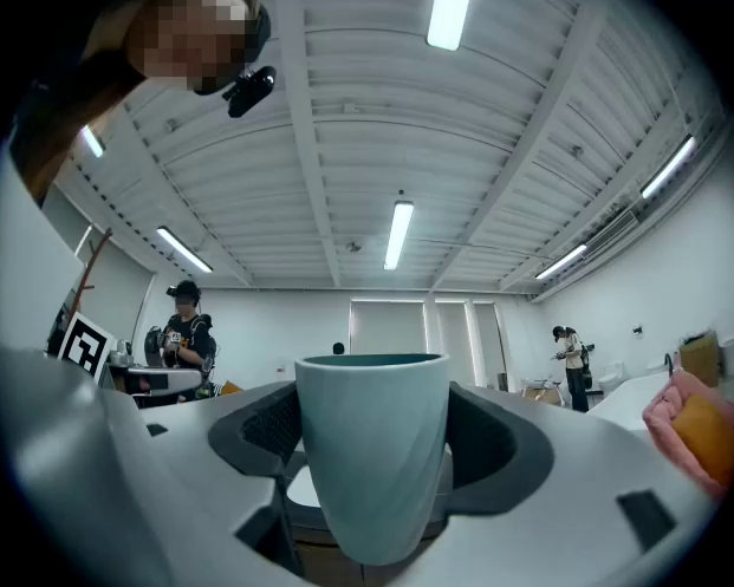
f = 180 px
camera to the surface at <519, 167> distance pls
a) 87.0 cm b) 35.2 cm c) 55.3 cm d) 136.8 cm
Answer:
d)
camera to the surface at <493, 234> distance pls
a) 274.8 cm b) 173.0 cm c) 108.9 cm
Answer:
a)
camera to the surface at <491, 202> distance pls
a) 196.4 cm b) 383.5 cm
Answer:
a)
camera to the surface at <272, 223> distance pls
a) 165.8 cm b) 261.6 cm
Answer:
b)
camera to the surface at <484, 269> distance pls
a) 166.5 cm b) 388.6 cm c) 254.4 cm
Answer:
b)
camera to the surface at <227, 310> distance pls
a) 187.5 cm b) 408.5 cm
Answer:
b)
